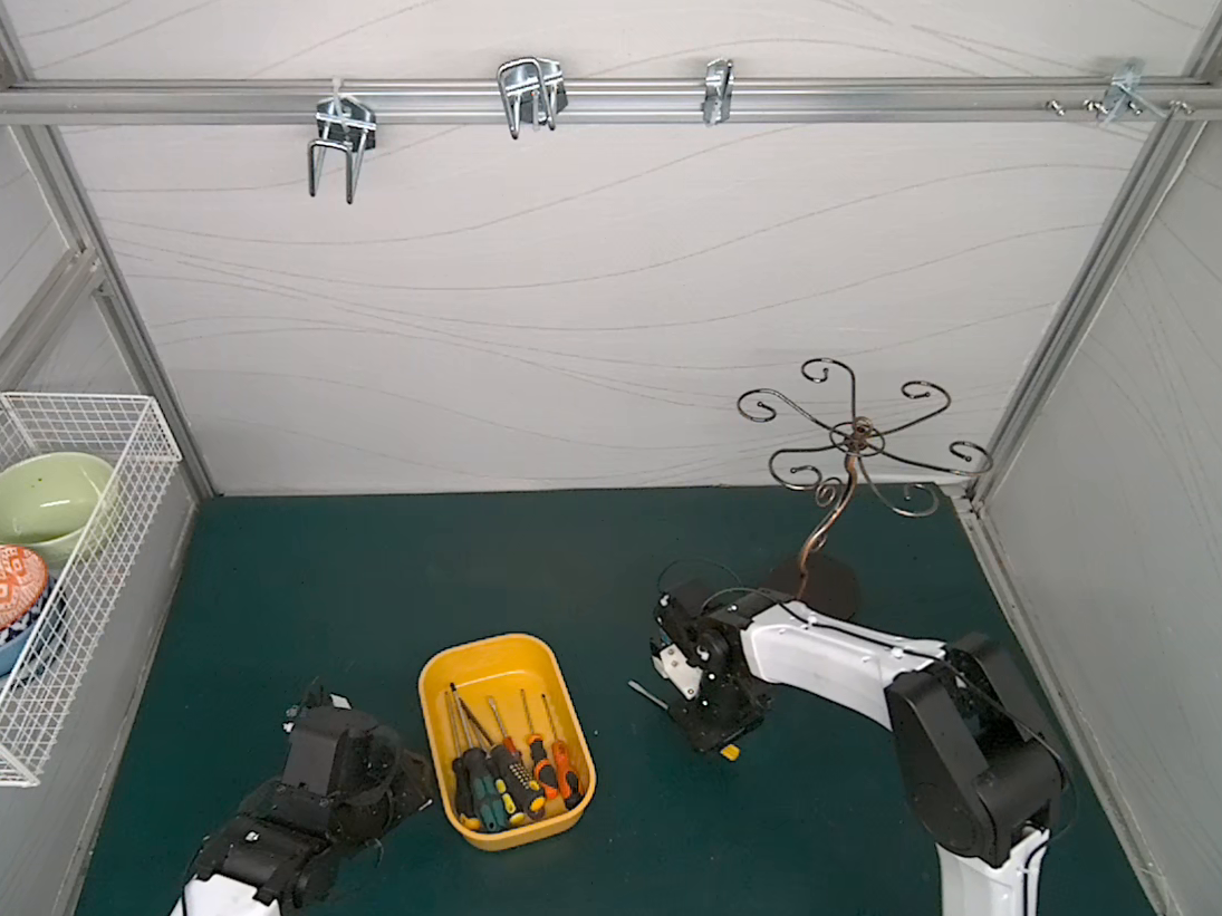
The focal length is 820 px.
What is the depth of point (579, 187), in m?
0.92
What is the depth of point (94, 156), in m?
0.88
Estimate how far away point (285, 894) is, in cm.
55.5
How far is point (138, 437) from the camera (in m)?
0.75
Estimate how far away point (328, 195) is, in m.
0.76
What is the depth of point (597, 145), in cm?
87.6
